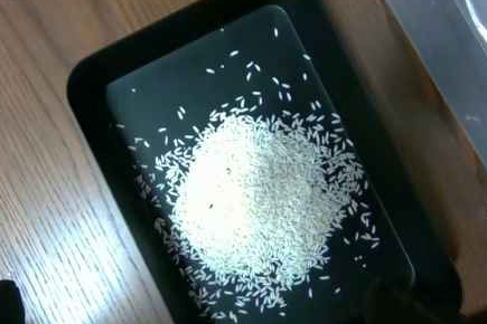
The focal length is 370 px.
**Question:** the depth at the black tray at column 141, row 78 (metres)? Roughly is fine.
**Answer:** 0.29

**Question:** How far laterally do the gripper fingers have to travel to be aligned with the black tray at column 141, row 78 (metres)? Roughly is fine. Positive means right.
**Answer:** -0.04

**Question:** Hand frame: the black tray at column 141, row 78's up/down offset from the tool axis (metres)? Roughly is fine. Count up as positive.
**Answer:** 0.01

